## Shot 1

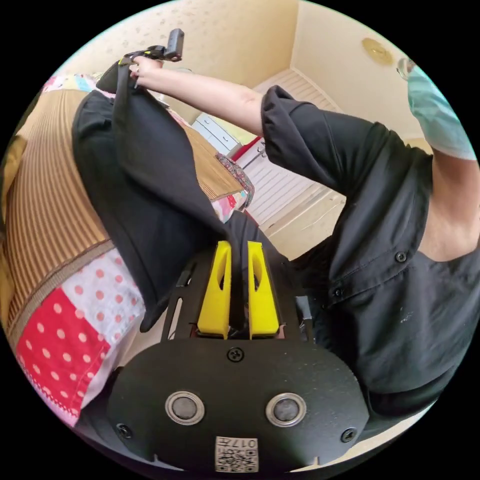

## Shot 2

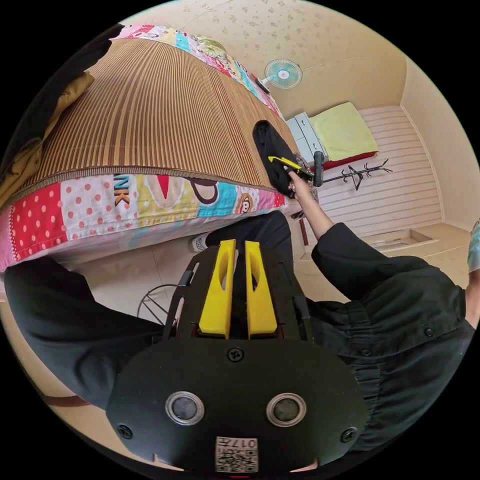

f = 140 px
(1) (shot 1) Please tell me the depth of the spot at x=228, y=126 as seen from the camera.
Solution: 2.37 m.
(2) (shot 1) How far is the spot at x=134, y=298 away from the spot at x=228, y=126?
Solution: 3.42 m.
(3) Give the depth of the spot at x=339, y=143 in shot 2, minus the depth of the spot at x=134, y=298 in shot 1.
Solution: 1.75 m.
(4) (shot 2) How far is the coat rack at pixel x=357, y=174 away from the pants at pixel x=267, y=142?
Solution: 2.89 m.
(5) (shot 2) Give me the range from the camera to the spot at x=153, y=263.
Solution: 1.01 m.
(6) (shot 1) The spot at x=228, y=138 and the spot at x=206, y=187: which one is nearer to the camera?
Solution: The spot at x=206, y=187.
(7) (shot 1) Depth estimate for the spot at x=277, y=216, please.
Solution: 3.66 m.
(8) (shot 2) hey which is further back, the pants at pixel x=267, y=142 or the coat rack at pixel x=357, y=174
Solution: The coat rack.
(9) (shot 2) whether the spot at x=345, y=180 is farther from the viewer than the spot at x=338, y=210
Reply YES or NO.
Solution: NO.
